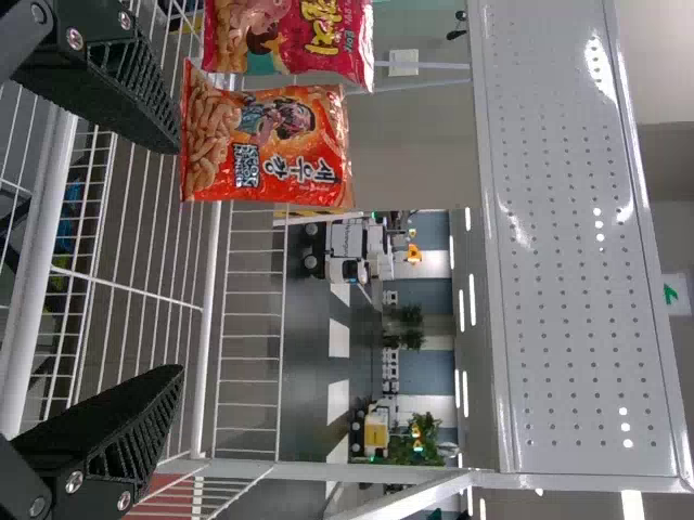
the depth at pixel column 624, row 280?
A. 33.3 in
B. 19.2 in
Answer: B. 19.2 in
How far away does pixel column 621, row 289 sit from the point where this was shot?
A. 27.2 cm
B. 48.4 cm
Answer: B. 48.4 cm
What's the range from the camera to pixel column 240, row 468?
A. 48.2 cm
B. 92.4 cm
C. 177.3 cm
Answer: A. 48.2 cm
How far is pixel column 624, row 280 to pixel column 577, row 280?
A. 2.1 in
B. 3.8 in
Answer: A. 2.1 in
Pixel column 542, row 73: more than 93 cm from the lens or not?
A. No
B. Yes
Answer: A. No
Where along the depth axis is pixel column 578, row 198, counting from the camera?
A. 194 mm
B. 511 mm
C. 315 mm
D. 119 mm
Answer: B. 511 mm
